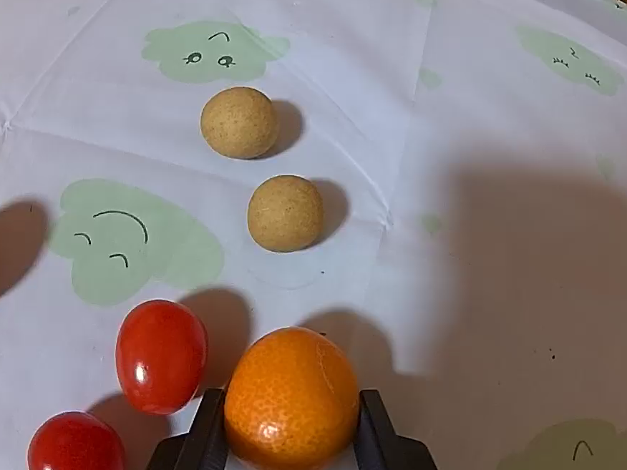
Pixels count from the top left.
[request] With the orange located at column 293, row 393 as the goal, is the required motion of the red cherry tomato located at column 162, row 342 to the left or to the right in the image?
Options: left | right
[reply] right
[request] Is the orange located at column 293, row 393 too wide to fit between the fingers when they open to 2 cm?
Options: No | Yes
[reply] Yes
